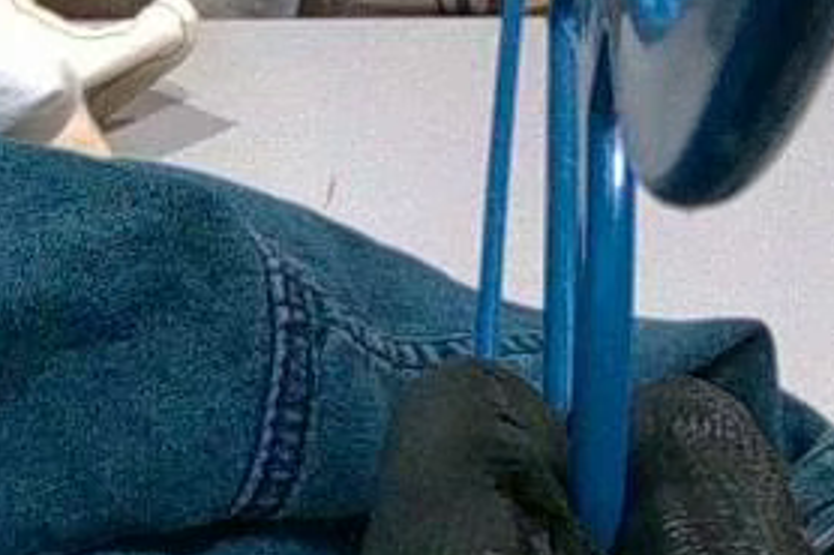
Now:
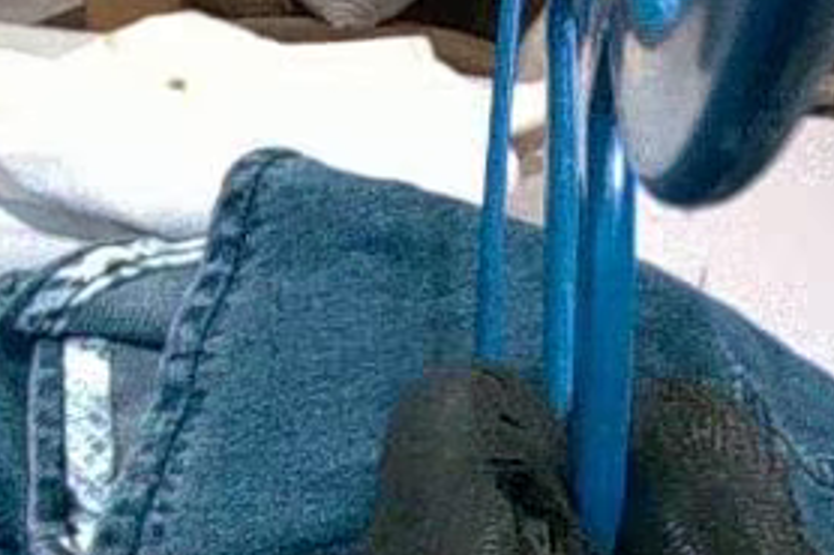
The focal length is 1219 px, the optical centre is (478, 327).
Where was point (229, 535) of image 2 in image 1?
out of view
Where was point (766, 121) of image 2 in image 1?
on the gripper
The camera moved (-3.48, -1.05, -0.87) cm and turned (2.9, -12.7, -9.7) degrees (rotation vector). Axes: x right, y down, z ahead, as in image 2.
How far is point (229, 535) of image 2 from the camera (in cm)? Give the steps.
Match in image 1: out of view, so can't triangulate
Depth by eye ~ 19.5 cm
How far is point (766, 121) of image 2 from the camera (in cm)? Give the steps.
Match in image 1: it moves with the camera, so can't triangulate
Depth by eye ~ 5.5 cm
